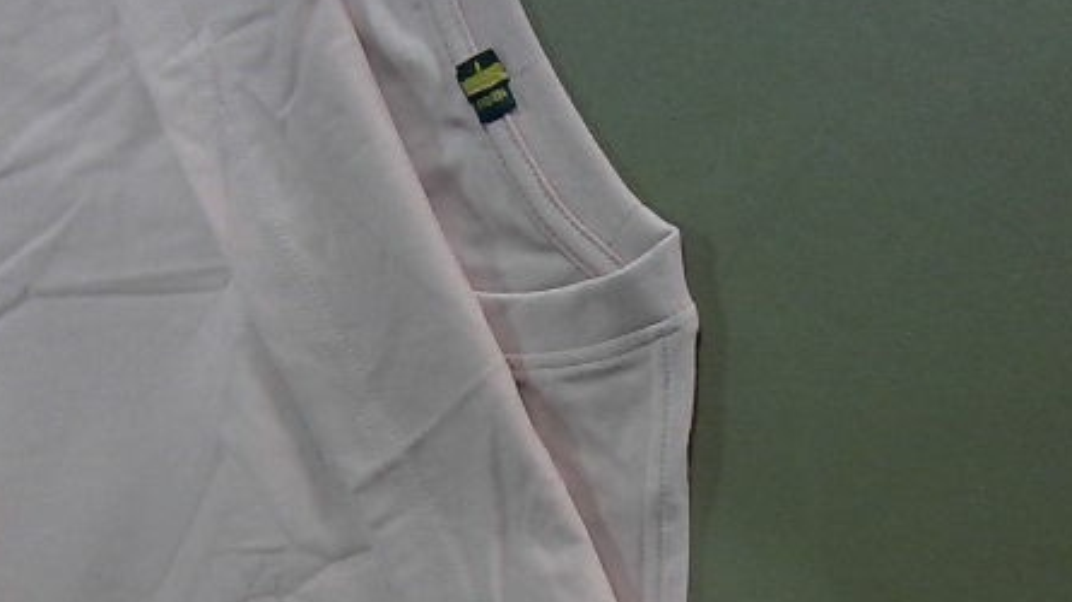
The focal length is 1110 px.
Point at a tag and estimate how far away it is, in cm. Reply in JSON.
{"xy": [480, 75], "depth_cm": 29.1}
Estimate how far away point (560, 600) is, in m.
0.293
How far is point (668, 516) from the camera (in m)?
0.286
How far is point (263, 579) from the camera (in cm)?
31.3
